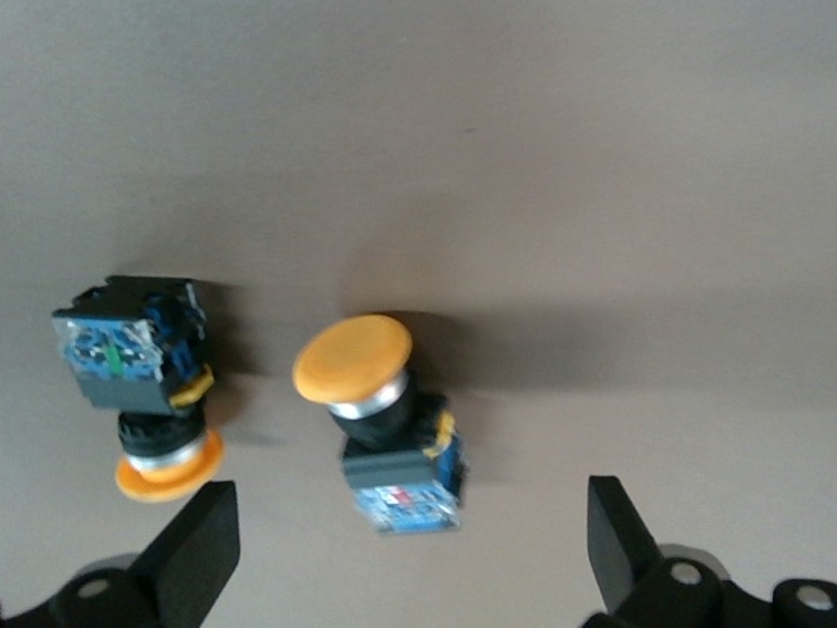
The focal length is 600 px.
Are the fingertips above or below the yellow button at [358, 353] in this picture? below
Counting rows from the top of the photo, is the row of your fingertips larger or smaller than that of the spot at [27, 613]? smaller
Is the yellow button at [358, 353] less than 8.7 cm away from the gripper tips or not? yes
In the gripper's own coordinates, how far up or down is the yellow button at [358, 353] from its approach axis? up: 3.3 cm
